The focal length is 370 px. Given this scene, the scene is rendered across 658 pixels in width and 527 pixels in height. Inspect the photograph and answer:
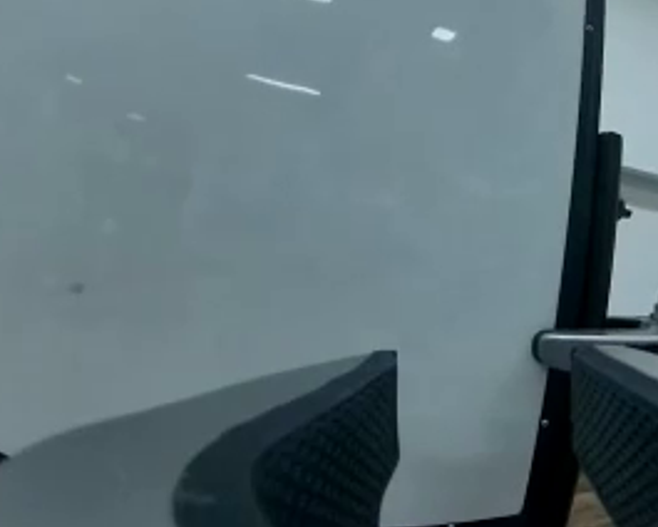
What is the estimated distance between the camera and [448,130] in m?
0.177

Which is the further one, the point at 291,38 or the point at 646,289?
the point at 646,289

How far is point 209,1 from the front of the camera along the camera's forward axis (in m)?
0.176

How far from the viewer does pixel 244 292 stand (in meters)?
0.199

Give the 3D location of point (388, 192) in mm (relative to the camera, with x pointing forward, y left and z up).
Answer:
(184, -28, 34)

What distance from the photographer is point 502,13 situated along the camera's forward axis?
0.165 meters

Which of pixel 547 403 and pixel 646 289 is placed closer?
pixel 547 403

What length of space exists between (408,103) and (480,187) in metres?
0.059

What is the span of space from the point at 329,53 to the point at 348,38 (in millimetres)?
13

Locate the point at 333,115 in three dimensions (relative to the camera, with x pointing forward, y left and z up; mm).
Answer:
(181, 1, 72)

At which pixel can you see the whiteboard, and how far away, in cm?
[160, 38], 18.5 cm

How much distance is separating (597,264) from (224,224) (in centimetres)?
24.0

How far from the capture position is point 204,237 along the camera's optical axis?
0.197 m

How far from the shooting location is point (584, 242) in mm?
222

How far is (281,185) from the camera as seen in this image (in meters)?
0.187

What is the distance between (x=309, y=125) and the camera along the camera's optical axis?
182 mm

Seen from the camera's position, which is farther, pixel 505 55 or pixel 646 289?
pixel 646 289

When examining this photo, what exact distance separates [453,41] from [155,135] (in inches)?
6.45
